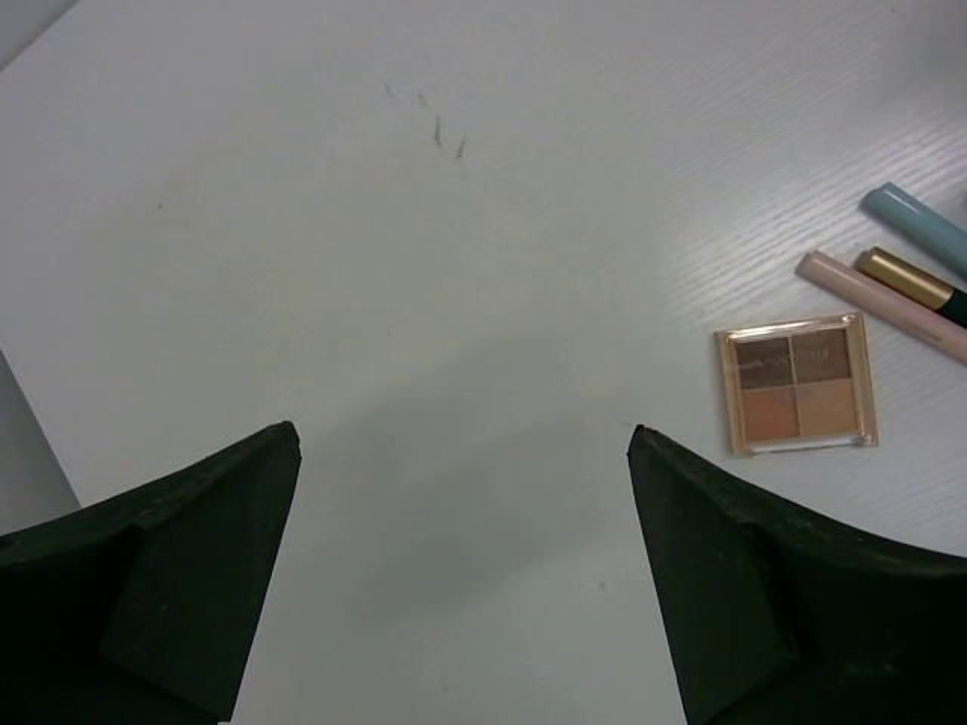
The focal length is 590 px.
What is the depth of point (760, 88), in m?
0.298
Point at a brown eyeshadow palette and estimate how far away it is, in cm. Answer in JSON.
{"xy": [797, 376], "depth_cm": 29.9}
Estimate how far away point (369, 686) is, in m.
0.372
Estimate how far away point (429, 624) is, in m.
0.360
